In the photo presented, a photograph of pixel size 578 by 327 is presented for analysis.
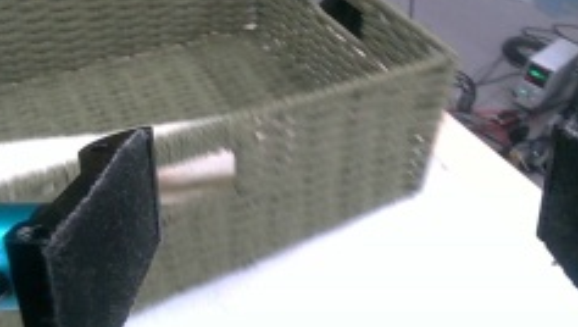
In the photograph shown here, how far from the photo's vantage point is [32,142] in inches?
14.63

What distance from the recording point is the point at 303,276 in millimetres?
345

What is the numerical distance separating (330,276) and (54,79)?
0.304 m

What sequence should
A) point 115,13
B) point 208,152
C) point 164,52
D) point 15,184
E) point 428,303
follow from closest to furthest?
point 15,184 < point 208,152 < point 428,303 < point 115,13 < point 164,52

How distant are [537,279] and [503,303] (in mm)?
35

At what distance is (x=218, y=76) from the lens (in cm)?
48.8

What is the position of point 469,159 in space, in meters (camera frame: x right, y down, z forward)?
(0.152, -0.003, 0.444)

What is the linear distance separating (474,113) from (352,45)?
127.8 centimetres

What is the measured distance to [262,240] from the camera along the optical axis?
0.338m

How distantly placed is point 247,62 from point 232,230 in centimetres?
23.3

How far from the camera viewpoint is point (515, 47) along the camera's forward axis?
5.990 feet

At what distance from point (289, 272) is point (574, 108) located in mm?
1445

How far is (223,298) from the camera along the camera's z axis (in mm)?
330

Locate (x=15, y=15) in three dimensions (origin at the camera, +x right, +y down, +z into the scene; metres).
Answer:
(-0.220, -0.119, 0.423)

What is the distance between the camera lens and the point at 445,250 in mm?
367

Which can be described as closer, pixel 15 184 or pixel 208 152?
pixel 15 184

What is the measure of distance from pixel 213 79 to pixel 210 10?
3.01 inches

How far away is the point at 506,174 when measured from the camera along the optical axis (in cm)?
43.4

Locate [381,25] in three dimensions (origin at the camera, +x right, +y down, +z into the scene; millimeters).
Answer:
(67, -99, 376)

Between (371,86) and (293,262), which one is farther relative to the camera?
(293,262)

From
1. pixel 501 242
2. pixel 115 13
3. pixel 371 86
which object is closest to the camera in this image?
pixel 371 86

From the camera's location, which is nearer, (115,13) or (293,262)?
(293,262)

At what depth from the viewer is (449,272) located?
354mm
